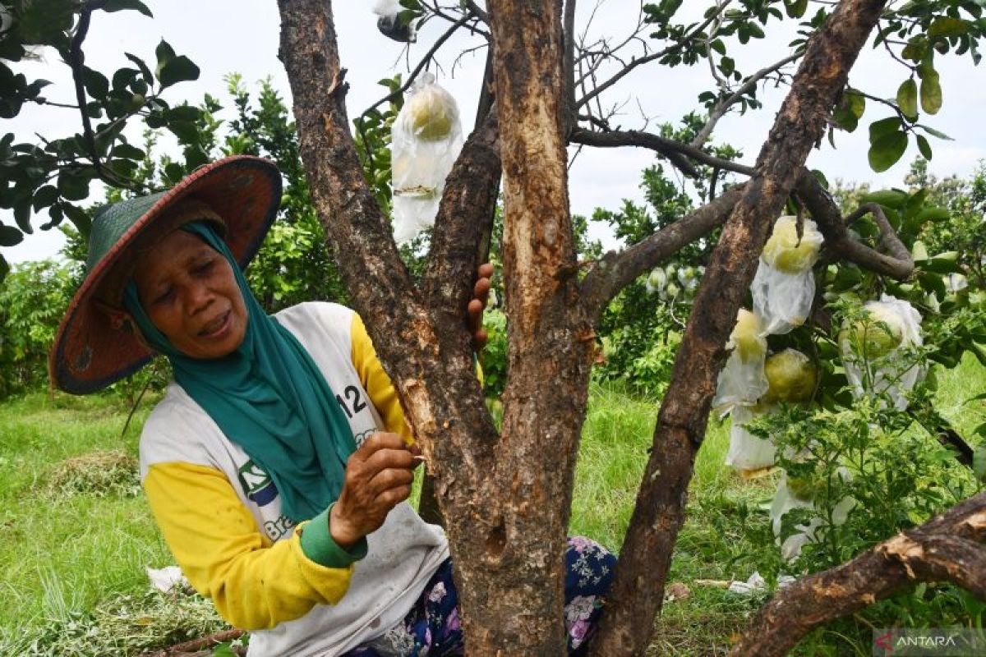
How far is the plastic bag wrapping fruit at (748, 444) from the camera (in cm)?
204.9
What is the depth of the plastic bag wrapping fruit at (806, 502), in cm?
203.1
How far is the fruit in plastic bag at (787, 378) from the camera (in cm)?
186.7
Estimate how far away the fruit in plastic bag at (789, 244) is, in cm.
175.6
